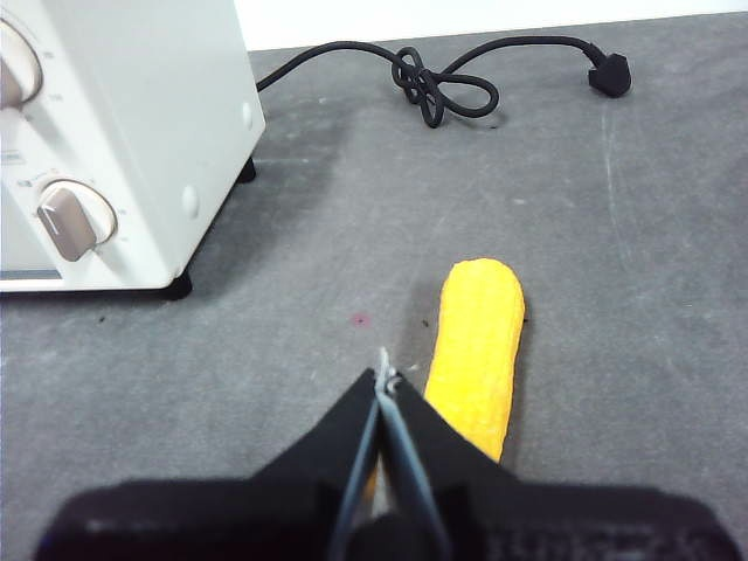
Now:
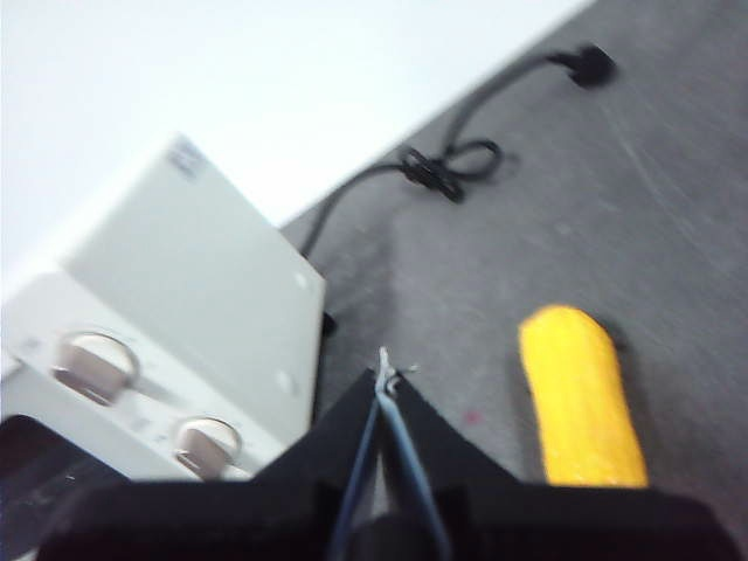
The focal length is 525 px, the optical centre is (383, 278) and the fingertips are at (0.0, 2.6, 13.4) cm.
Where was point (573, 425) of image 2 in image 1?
[469, 363]
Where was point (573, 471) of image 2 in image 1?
[452, 401]
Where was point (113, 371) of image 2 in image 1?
[10, 81]
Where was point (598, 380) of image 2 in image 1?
[506, 337]
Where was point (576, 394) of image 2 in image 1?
[482, 339]
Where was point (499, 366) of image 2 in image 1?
[407, 287]
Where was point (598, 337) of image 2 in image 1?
[520, 302]
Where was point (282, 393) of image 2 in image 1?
[181, 209]
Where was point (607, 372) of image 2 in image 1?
[513, 334]
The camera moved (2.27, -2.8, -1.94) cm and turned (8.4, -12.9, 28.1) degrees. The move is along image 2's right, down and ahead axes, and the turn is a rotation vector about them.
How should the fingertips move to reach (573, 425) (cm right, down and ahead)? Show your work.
In image 1: (469, 363)
Lens distortion: small
With the camera's turn undone = (469, 363) rotated by (-8.4, 12.9, -28.1) degrees = (651, 364)
Shift in x = 651 − 573 = 78 px
Pixels from centre = 651 − 383 = 268 px
Depth = (focal length × move right − pixels from centre × move ahead) ÷ shift = (525 × 2.27 − 268 × (-1.94)) ÷ 78 = (1191.75 − (-519.92)) ÷ 78 = 1711.67 ÷ 78 = 21.9 cm
Right of the camera = (x − centre x) × depth ÷ focal length = (573 − 383) × 21.9 ÷ 525 = 7.9 cm
Down from the camera = (y − centre y) × depth ÷ focal length = (425 − 278) × 21.9 ÷ 525 = 6.1 cm
From the fingertips = (right, down, depth) − fingertips = (7.9, 6.1, 21.9) − (0.0, 2.6, 13.4) = (7.9, 3.5, 8.5) cm
Between the fingers? no
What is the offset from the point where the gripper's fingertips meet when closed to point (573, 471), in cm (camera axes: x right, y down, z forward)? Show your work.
In image 1: (452, 401)
Lens distortion: small
With the camera's turn undone = (452, 401) rotated by (-8.4, 12.9, -28.1) degrees = (656, 411)
Shift in x = 656 − 573 = 83 px
Pixels from centre = 656 − 383 = 273 px
Depth = (focal length × move right − pixels from centre × move ahead) ÷ shift = (525 × 2.27 − 273 × (-1.94)) ÷ 83 = (1191.75 − (-529.62)) ÷ 83 = 1721.37 ÷ 83 = 20.7 cm
Right of the camera = (x − centre x) × depth ÷ focal length = (573 − 383) × 20.7 ÷ 525 = 7.5 cm
Down from the camera = (y − centre y) × depth ÷ focal length = (471 − 278) × 20.7 ÷ 525 = 7.6 cm
From the fingertips = (right, down, depth) − fingertips = (7.5, 7.6, 20.7) − (0.0, 2.6, 13.4) = (7.5, 5.0, 7.3) cm
Between the fingers? no
